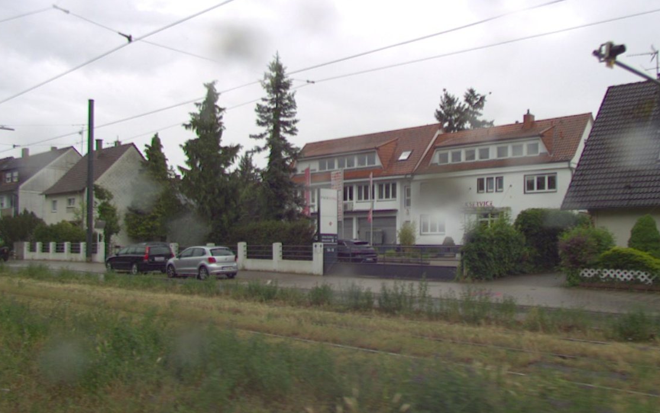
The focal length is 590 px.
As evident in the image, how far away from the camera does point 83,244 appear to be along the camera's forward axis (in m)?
44.5

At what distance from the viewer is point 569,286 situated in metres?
19.3

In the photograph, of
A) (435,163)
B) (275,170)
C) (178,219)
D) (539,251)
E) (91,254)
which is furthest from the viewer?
(435,163)

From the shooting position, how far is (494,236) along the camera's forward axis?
75.7ft

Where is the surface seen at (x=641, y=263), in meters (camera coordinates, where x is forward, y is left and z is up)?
(17.88, -9.56, -1.68)

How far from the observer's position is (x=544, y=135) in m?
47.4

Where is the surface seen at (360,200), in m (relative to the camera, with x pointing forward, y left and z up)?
(59.57, -3.10, 0.53)

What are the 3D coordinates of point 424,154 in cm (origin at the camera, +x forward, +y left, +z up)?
(5579, -894, 481)

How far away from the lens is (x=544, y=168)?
4557cm

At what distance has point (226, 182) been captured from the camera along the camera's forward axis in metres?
34.1

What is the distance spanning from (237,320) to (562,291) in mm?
11551

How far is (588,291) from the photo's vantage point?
61.2 feet

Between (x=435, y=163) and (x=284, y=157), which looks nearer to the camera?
(x=284, y=157)

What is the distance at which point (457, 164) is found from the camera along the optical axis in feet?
171

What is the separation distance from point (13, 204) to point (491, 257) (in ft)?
206

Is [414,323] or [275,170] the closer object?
[414,323]

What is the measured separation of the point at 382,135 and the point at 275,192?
31388mm

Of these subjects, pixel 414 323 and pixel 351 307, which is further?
pixel 351 307

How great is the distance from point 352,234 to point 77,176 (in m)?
27.9

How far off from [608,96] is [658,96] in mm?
3653

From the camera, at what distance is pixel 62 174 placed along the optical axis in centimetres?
6719

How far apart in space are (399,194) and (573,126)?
16.2m

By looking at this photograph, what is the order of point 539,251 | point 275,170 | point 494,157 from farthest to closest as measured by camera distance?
point 494,157
point 275,170
point 539,251
